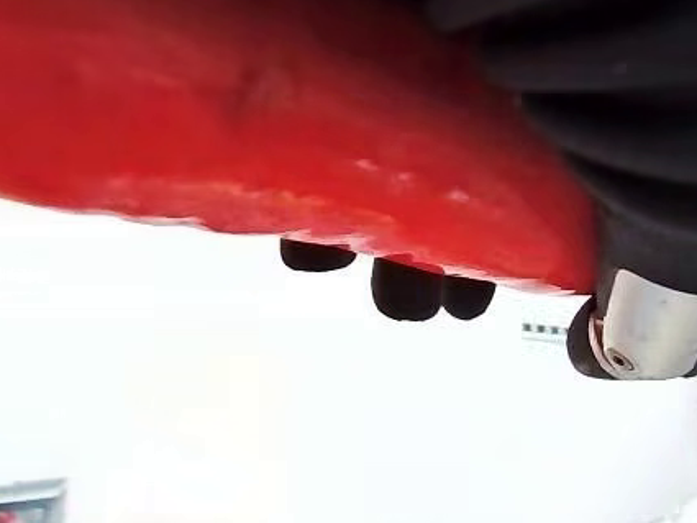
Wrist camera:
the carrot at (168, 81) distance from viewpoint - 0.061 metres
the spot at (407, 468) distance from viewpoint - 1.983 metres
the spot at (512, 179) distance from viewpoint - 0.082 metres
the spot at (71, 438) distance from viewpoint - 1.639 metres
